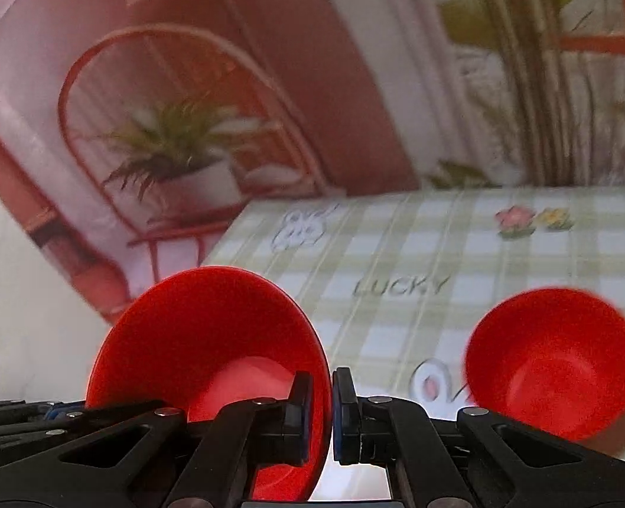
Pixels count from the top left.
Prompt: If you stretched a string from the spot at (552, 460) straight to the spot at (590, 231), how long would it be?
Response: About 368mm, straight-line.

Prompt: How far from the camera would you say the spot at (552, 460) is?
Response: Depth: 66mm.

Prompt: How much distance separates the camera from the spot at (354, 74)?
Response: That's 463mm.

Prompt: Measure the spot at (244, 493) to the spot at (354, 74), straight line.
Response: Approximately 467mm.

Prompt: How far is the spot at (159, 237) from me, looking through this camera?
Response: Somewhere near 807mm.

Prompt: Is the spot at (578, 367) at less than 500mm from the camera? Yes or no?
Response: Yes.

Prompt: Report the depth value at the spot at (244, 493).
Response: 66mm or so.

